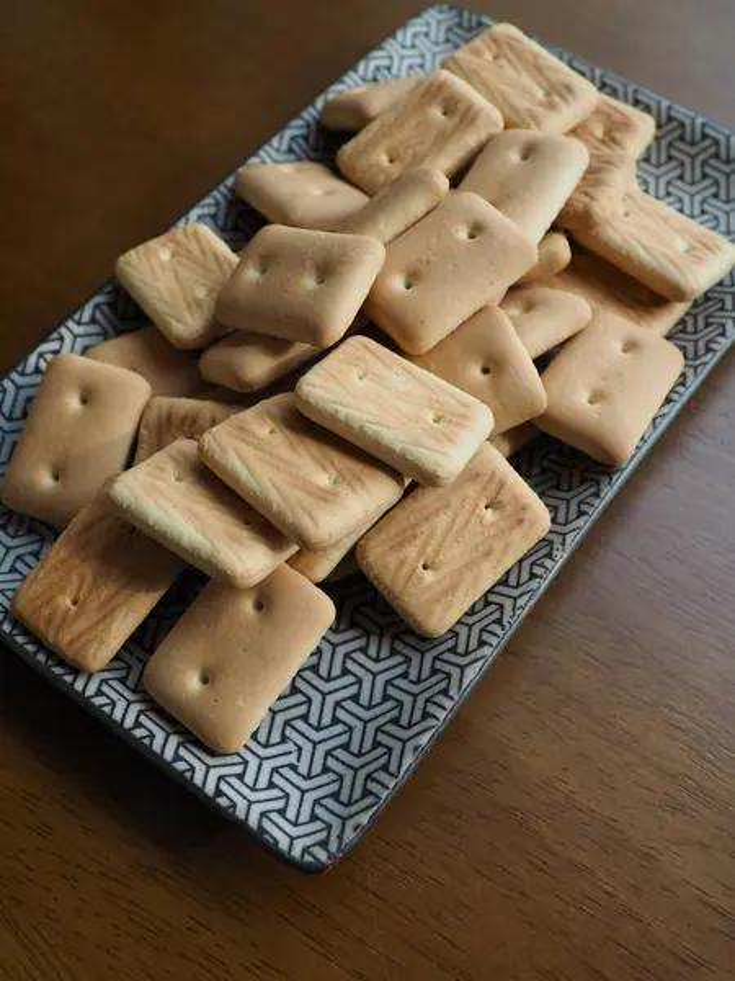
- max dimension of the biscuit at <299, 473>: 4.5 cm
